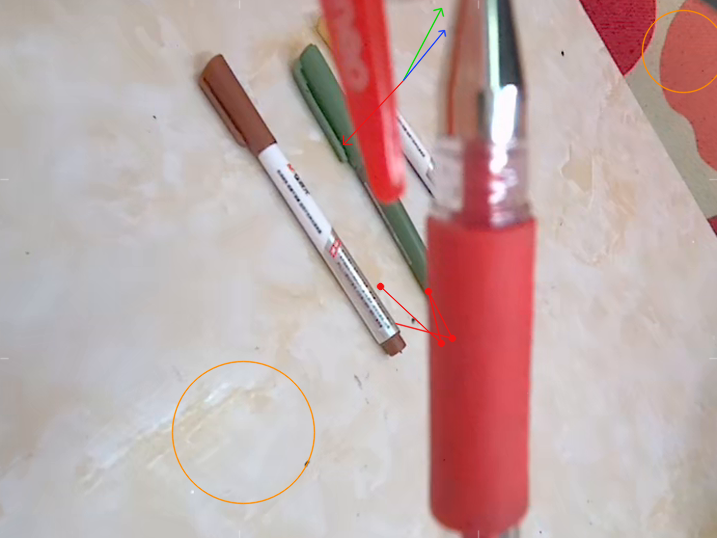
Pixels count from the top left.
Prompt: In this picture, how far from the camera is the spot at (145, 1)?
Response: 0.317 meters

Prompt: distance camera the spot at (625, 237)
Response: 0.465 meters

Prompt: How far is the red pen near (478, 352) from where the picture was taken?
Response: 0.066 meters

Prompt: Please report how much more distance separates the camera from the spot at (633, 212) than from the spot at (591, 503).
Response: 0.132 meters

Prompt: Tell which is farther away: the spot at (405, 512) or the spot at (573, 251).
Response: the spot at (573, 251)

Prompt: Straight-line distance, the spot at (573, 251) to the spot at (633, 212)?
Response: 0.092 meters

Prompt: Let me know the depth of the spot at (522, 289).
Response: 0.066 meters

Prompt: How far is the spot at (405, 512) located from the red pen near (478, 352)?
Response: 0.240 meters

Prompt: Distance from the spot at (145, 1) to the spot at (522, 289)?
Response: 0.291 meters

